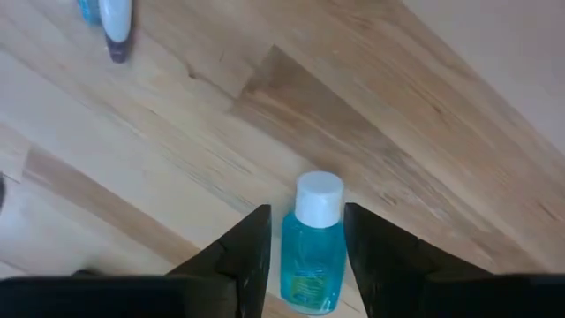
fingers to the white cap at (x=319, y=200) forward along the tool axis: 2.4 cm
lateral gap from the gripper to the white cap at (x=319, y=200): right 0.6 cm
